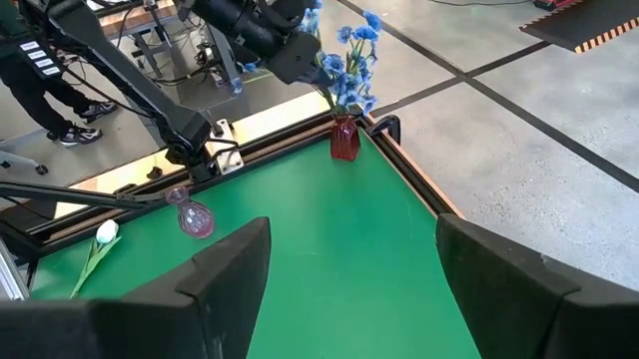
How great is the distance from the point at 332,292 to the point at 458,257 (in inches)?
17.47

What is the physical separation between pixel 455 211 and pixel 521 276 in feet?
1.714

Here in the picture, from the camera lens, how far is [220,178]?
700 millimetres

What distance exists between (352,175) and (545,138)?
5.111 feet

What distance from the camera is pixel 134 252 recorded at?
24.28 inches

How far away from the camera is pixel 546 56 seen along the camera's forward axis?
2.156 metres

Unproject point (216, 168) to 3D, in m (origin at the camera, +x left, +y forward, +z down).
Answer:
(0.220, 0.703, -0.020)

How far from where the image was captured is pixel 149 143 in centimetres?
217.4

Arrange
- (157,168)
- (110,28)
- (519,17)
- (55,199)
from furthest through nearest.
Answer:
(519,17), (110,28), (157,168), (55,199)

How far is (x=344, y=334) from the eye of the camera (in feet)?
1.521

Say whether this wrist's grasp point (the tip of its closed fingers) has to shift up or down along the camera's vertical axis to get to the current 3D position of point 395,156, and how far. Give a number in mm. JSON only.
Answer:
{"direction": "up", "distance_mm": 61}

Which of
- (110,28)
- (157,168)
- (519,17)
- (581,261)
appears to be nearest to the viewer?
(157,168)

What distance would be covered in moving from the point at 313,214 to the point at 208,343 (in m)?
0.547

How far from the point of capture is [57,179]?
207.3 centimetres

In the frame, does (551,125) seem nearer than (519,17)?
Yes

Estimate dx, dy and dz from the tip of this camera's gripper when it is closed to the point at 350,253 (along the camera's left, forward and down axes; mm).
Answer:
(-44, 435, 110)

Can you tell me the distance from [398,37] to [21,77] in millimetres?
2494

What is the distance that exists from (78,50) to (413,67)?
2.187 meters

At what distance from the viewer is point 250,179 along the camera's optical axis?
2.278 feet

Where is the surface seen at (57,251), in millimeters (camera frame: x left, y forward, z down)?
(521, 644, 150)

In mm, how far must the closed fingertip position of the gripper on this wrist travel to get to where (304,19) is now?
419

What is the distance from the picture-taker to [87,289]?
579 mm

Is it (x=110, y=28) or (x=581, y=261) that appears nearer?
(x=581, y=261)

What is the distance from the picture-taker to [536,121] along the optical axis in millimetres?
1790

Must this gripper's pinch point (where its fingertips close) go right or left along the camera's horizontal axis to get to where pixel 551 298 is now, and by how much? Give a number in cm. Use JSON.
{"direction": "right", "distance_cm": 3.2}

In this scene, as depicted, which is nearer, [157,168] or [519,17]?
[157,168]

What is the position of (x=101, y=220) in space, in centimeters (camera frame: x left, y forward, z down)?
(44.3, 65.9, 9.0)
